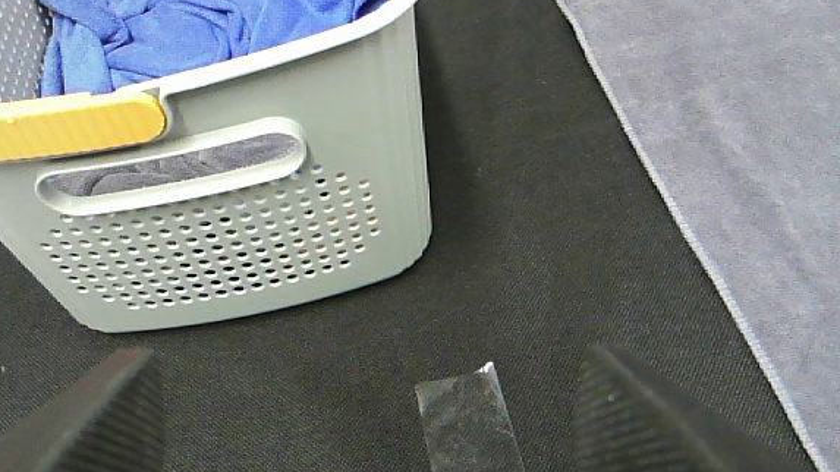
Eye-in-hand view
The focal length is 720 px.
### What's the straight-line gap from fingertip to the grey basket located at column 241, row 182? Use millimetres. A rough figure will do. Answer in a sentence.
The Euclidean distance from the gripper fingertips to the grey basket located at column 241, row 182 is 222 mm.

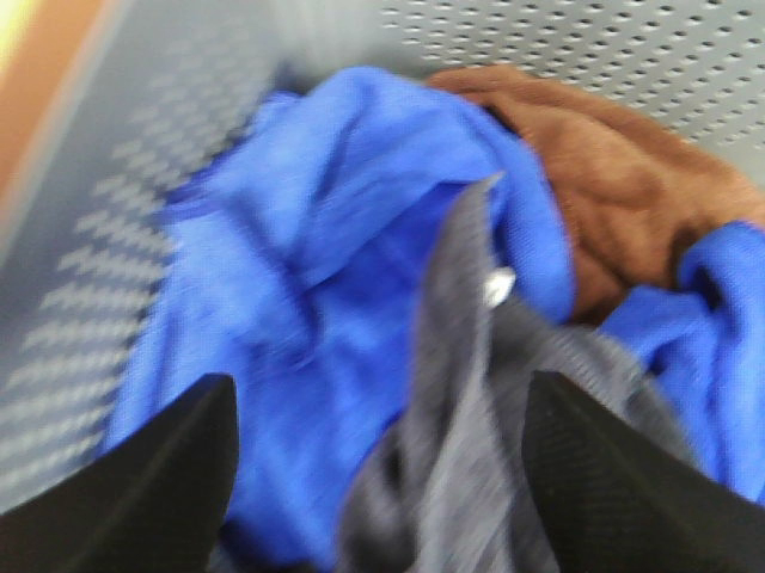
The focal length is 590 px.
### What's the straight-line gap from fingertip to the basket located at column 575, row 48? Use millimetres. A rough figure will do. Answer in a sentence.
The Euclidean distance from the gripper fingertips to the basket located at column 575, row 48 is 178 mm.

